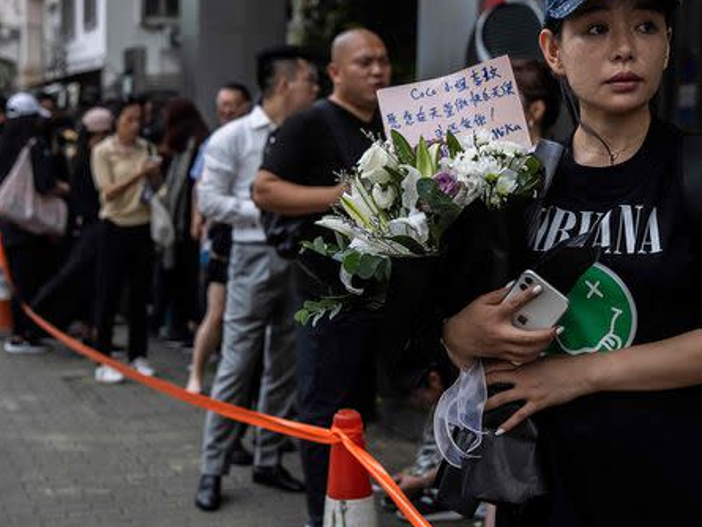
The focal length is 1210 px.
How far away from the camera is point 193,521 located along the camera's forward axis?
19.2 ft

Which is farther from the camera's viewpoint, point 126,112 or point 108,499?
point 126,112

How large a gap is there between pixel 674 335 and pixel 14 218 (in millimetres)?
8807

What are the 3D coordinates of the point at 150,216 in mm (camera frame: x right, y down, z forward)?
(-1550, -361, 9379)

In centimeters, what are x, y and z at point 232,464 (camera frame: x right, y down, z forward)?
(-67, 114, 688)

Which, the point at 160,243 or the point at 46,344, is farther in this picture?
the point at 46,344

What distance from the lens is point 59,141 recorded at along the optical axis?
12.2 meters

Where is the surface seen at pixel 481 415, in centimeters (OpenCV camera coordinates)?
(27, 31, 244)

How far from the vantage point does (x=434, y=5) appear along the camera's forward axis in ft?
27.4

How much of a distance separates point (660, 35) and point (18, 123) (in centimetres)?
896

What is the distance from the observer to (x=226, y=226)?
7420 millimetres

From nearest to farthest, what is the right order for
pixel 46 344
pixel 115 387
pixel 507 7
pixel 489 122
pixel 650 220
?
pixel 650 220 → pixel 489 122 → pixel 507 7 → pixel 115 387 → pixel 46 344

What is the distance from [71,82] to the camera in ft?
95.3

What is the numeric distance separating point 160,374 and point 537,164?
7624mm

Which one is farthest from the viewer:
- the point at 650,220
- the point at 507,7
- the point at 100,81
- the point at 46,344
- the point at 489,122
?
the point at 100,81

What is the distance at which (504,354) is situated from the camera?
2.36 m

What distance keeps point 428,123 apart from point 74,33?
31020 mm

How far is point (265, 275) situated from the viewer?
20.3 feet

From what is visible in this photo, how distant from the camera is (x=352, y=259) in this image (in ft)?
7.60

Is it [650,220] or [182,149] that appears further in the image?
[182,149]

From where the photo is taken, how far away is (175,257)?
10.6 m

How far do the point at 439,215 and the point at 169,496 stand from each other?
4367 millimetres

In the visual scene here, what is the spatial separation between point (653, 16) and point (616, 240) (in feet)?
1.50
